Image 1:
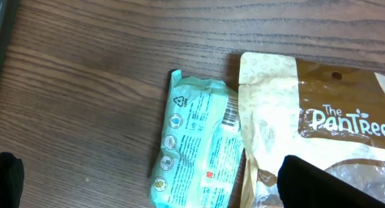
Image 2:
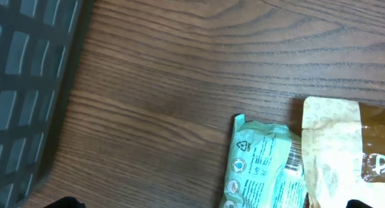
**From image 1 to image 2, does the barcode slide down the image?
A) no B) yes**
B

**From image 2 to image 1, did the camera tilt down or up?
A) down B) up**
A

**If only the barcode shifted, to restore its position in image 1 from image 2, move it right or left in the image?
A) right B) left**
B

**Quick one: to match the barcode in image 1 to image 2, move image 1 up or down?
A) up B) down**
B

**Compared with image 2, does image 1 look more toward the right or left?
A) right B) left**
A

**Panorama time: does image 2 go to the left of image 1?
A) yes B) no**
A

